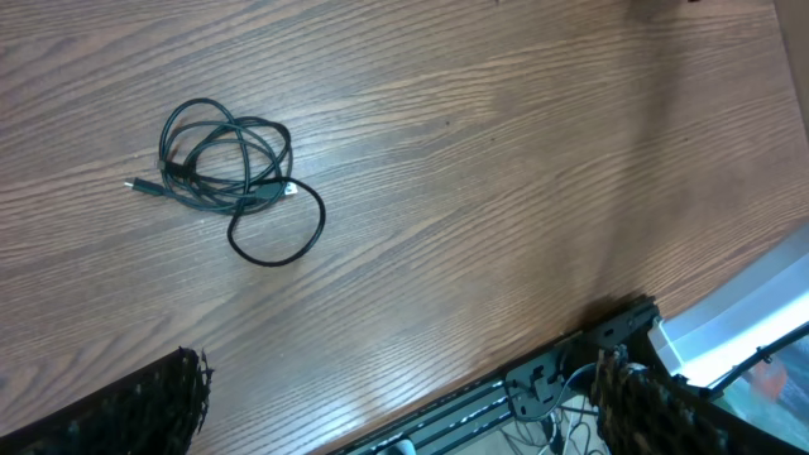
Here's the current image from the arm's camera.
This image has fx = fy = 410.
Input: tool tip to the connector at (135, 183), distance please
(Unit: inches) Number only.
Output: 16.0
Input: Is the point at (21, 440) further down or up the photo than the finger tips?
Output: down
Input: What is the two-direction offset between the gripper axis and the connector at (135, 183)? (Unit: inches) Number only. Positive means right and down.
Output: (-10.3, 2.5)
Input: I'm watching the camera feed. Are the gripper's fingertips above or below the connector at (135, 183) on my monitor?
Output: below
